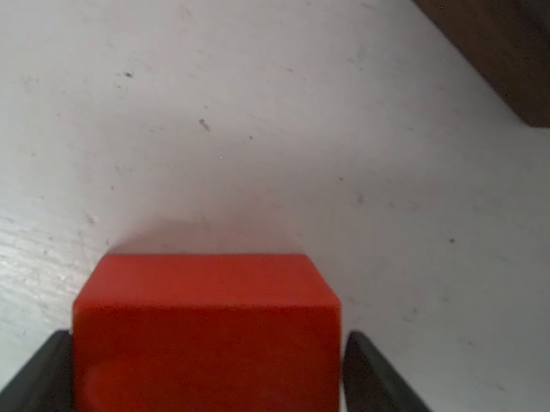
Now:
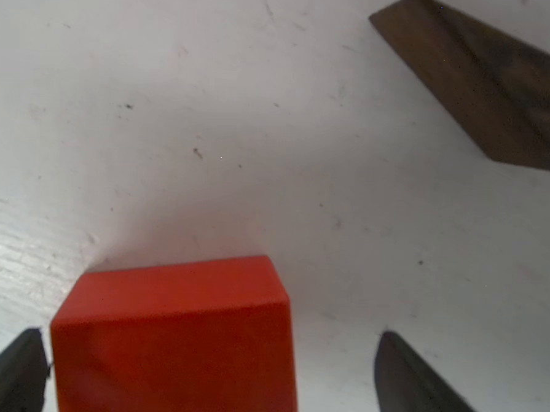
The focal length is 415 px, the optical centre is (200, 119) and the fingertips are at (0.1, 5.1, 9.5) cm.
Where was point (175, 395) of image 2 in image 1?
[203, 398]
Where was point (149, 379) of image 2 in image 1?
[175, 377]
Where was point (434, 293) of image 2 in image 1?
[465, 275]
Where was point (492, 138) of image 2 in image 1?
[531, 98]
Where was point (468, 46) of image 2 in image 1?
out of view
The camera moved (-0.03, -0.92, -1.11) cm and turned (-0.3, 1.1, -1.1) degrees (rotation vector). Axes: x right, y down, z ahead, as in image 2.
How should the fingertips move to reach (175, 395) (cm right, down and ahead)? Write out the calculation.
Same point in image 1: (203, 398)
Lens distortion: small, but non-square pixels can throw off triangulation
Depth by eye ≈ 9.7 cm
Right of the camera ≈ -0.6 cm
Down from the camera ≈ 6.0 cm
Offset = (right, down, depth) − fingertips = (-0.6, 6.0, 9.7) − (0.1, 5.1, 9.5) = (-0.7, 0.9, 0.2) cm
Between the fingers? yes
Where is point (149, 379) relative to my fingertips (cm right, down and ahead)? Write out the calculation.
Same point in image 1: (175, 377)
Lens distortion: small, but non-square pixels can throw off triangulation
Depth by eye ≈ 9.6 cm
Right of the camera ≈ -1.2 cm
Down from the camera ≈ 5.6 cm
Offset = (right, down, depth) − fingertips = (-1.2, 5.6, 9.6) − (0.1, 5.1, 9.5) = (-1.3, 0.5, 0.1) cm
Between the fingers? yes
